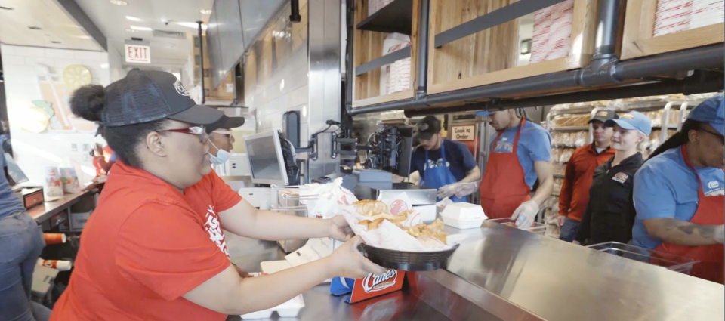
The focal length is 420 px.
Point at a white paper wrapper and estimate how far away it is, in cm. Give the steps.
Location: (395, 232)
Edges: (342, 214), (458, 242)
Size in the image = √((458 - 342)² + (242 - 214)²) = 119 px
True size ≈ 26.7 cm
Distance from the camera = focal length × true size / size in the image = 420 × 26.7 / 119 = 94.2 cm
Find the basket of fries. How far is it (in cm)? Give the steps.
Location: (399, 236)
Edges: (342, 214), (451, 254)
Size in the image = √((451 - 342)² + (254 - 214)²) = 116 px
True size ≈ 26.0 cm
Distance from the camera = focal length × true size / size in the image = 420 × 26.0 / 116 = 94.1 cm
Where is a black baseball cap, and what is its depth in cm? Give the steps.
Location: (153, 100)
Edges: (105, 96), (223, 112)
Size in the image = √((223 - 105)² + (112 - 96)²) = 119 px
True size ≈ 27.1 cm
Distance from the camera = focal length × true size / size in the image = 420 × 27.1 / 119 = 95.6 cm
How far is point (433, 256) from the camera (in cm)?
88.5
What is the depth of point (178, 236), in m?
0.86
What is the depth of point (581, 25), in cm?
103.2
